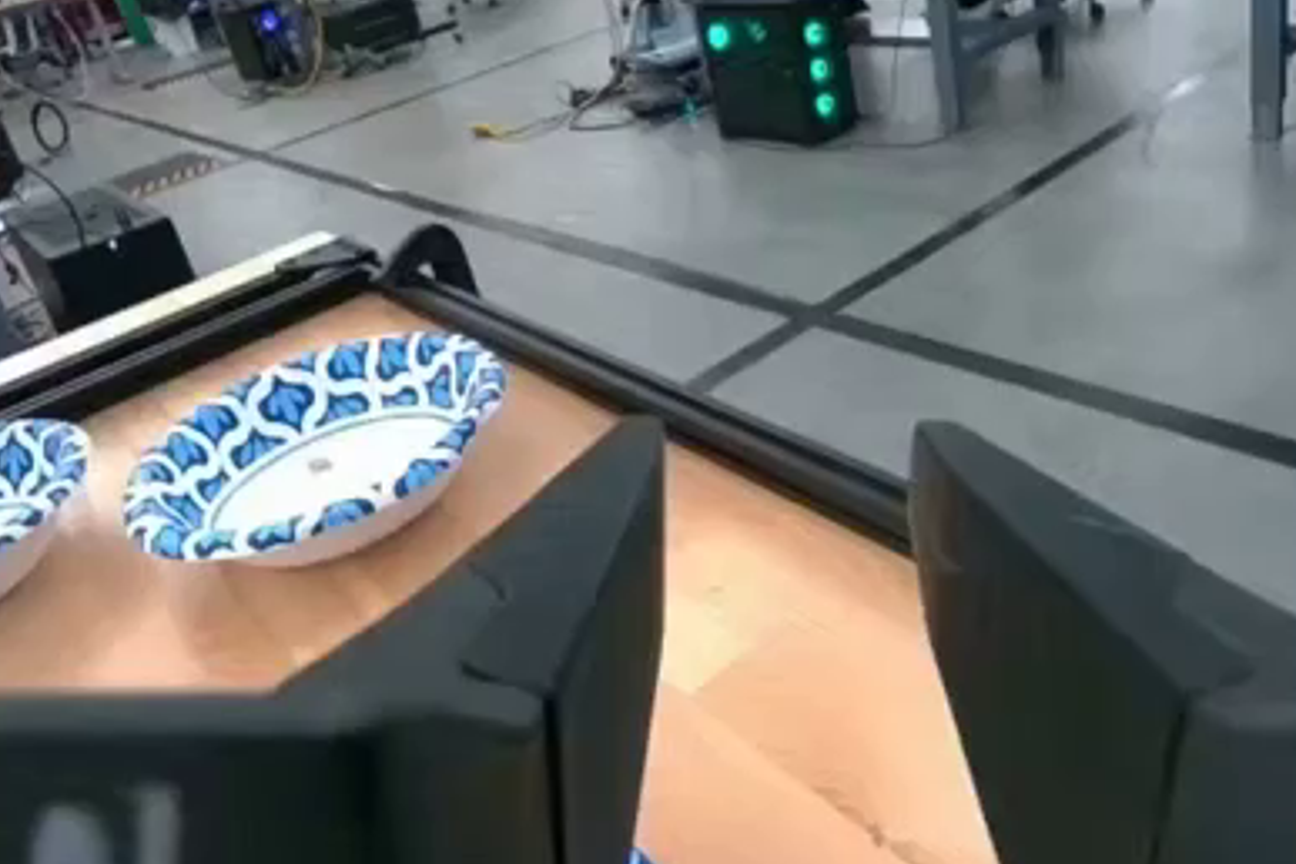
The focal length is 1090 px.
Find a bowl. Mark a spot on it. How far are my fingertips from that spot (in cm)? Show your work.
Where the fingertips would meet: at (801, 478), depth ≈ 10.9 cm
Bowl: at (306, 463), depth ≈ 57.8 cm
Ahead = object depth - fingertip depth = 57.8 - 10.9 = 46.9 cm
Right of the fingertips ≈ -21.8 cm
Down from the fingertips ≈ 7.3 cm
Total distance = √(ahead² + right² + down²) = √(46.9² + (-21.8)² + 7.3²) = 52.2 cm
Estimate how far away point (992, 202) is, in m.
2.812
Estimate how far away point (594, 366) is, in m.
0.574
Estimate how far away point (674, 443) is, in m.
0.521
